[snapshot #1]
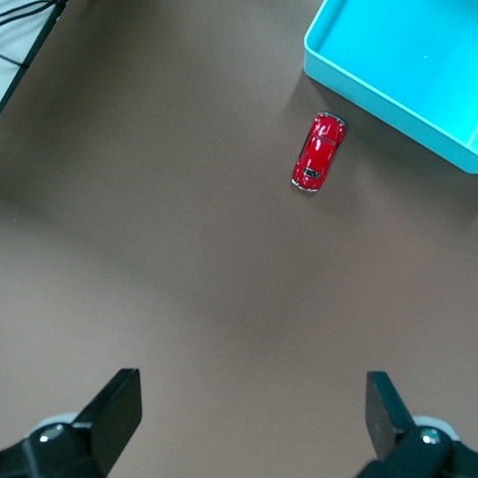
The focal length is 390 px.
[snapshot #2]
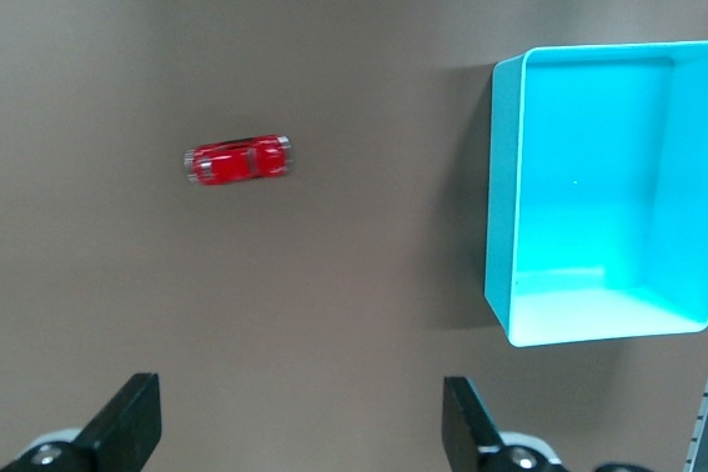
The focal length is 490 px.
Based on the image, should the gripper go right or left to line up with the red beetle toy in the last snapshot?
left
